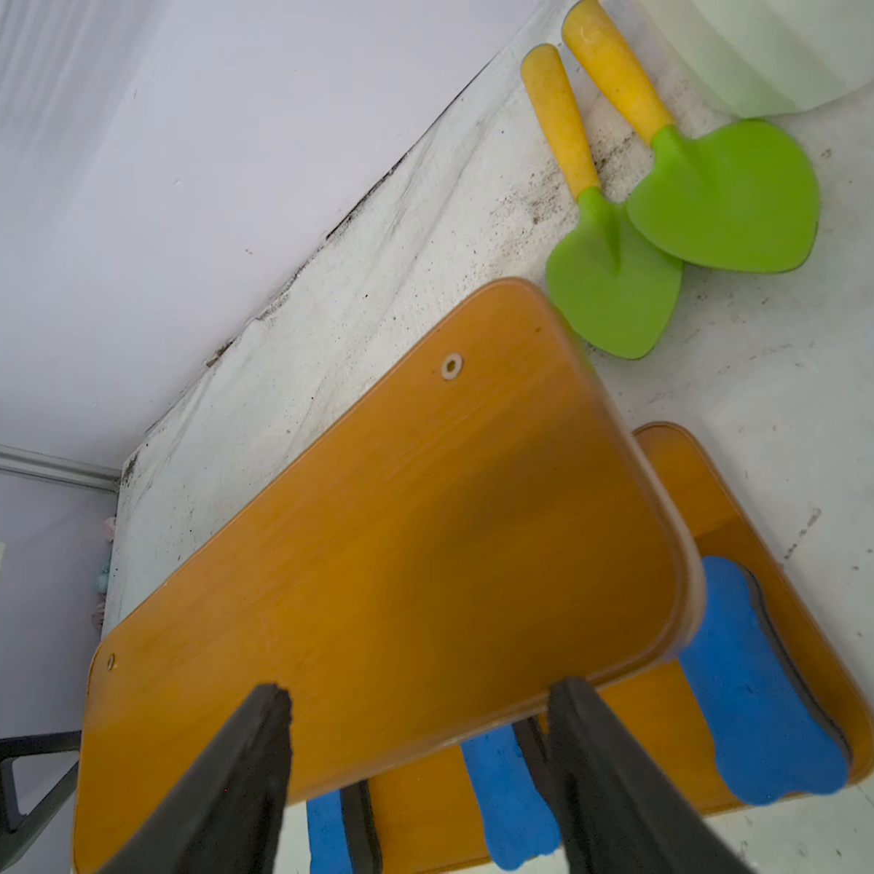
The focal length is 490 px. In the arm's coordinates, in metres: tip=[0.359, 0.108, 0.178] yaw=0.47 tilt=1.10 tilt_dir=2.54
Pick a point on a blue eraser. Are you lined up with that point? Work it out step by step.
Blue eraser: pixel (779, 744)
Going straight down, the gripper lands at: (487, 703)
Offset right in the image ~ 0.034 m
Offset up in the image ~ -0.013 m
Image right, in the arm's axes = (cos(yaw), sin(yaw)) = (cos(0.47), sin(0.47)) = (0.892, 0.453)
Image up, in the arm's axes = (-sin(yaw), cos(yaw)) = (-0.453, 0.892)
Move = offset right * image right + offset up * image up = 0.034 * (0.892, 0.453) + (-0.013) * (-0.453, 0.892) = (0.036, 0.004) m
New position = tip + move = (0.359, 0.108) + (0.036, 0.004) = (0.395, 0.112) m
Length of the move = sqrt(0.036**2 + 0.004**2) = 0.036 m
Lined up (within 0.02 m)? 0.036 >= 0.02, so no
